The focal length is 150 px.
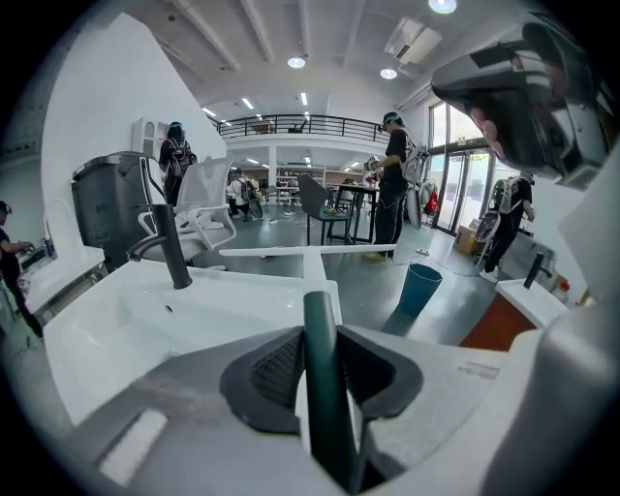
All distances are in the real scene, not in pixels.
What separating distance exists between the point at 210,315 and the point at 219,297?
4.4 centimetres

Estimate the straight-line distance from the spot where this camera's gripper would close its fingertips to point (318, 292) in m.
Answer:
0.028

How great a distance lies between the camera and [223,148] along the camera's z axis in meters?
3.146

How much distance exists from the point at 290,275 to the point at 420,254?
1848 millimetres

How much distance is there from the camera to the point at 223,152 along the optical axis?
10.449 feet

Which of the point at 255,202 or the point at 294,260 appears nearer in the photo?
the point at 294,260

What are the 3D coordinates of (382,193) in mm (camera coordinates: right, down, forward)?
(657, -580, 1290)

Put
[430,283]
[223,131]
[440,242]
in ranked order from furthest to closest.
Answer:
[223,131]
[440,242]
[430,283]

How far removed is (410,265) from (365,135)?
230.41 inches

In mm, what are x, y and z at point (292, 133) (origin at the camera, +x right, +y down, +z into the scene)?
(-825, -4413, 4470)

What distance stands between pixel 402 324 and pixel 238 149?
710.7 cm

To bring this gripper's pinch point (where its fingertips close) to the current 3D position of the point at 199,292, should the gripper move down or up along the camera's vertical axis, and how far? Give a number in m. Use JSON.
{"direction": "down", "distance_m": 0.027}

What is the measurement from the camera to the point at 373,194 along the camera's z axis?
1547 millimetres

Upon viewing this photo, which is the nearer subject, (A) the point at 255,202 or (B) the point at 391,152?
(B) the point at 391,152

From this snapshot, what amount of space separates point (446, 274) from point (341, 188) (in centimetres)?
160.1

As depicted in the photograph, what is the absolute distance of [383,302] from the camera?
3.144 ft

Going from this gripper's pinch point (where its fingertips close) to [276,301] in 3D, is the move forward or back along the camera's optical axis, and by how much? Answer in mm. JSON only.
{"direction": "forward", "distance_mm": 144}

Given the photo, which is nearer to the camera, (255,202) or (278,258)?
(278,258)

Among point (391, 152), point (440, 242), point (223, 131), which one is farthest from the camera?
point (223, 131)

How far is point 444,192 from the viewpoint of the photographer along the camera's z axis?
10.821 ft

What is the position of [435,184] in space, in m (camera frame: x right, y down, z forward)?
(3.589, -2.032, 3.375)

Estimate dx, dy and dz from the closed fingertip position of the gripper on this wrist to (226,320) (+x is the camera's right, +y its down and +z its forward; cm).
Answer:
(-14.9, 5.4, 9.1)

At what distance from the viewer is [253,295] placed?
0.261 metres

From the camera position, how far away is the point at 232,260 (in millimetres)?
1345

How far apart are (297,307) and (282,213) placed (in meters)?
3.847

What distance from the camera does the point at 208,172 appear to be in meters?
0.756

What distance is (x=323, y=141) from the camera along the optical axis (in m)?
4.607
